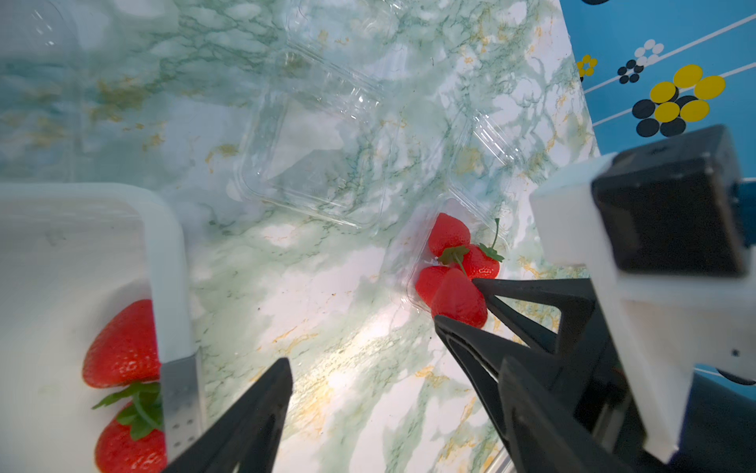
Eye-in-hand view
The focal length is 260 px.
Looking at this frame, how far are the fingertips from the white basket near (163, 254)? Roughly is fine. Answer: 0.10m.
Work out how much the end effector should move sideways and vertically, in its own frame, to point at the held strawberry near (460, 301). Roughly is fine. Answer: 0.05m right, 0.04m down.
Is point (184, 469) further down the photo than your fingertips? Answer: Yes.
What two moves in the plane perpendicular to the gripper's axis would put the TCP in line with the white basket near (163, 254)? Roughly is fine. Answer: 0.09m left, 0.03m up.
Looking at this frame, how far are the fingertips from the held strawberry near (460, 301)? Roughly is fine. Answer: 0.10m.
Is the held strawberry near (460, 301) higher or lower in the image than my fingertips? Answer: Higher.
